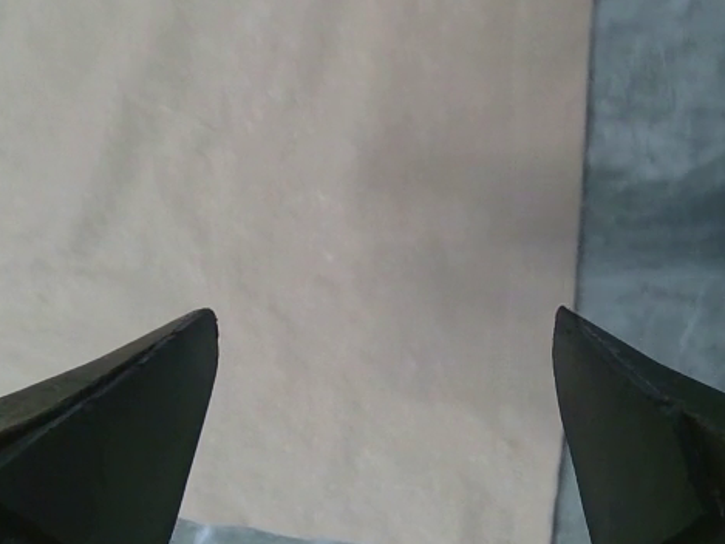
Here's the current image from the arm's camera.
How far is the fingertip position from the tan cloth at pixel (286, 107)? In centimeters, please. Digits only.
8.9
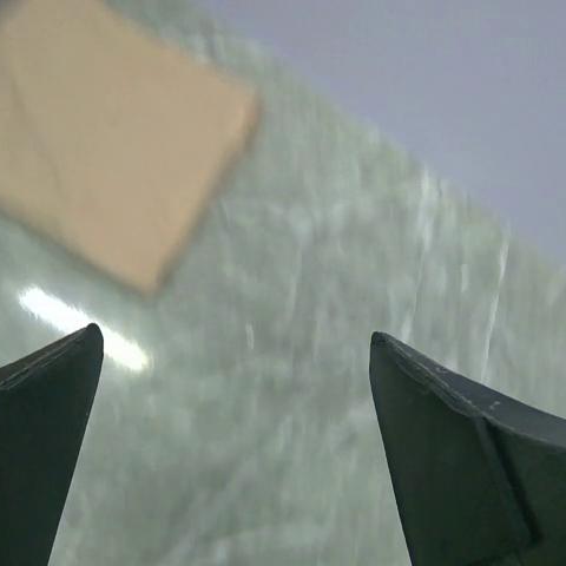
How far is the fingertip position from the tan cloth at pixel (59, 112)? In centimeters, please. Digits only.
35.8
